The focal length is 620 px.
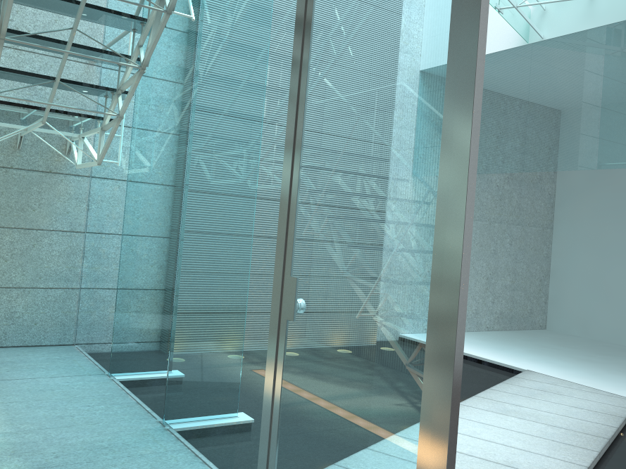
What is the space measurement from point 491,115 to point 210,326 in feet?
12.1

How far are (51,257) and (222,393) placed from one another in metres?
2.51

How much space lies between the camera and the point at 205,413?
256 cm

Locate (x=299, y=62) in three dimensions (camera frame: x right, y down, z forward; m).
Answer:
(-0.05, -0.59, 2.10)

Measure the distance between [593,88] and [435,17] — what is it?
11.6 feet

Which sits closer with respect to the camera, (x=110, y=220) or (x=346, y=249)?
(x=346, y=249)

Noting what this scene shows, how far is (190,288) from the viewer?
279 centimetres

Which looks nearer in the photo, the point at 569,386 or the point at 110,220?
the point at 110,220

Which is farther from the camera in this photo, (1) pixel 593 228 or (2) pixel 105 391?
(1) pixel 593 228

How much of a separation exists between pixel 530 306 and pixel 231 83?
18.7 feet

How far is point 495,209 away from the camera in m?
6.88

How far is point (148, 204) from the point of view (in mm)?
3365

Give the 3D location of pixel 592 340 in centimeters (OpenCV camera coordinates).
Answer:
(306, 116, 682)

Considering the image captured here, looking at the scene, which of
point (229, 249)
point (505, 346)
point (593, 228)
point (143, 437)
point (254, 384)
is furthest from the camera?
point (593, 228)

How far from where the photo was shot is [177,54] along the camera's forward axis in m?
3.16

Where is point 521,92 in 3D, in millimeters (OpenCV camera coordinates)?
(1737, -1185, 5116)

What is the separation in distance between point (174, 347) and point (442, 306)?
69.2 inches

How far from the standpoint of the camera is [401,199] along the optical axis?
1621mm

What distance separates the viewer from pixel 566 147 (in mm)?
4726

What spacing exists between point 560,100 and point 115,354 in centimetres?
371

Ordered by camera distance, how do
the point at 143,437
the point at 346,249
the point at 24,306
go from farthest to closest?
the point at 24,306 > the point at 143,437 > the point at 346,249

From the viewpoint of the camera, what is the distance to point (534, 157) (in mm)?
4976

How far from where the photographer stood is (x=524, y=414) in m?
3.61
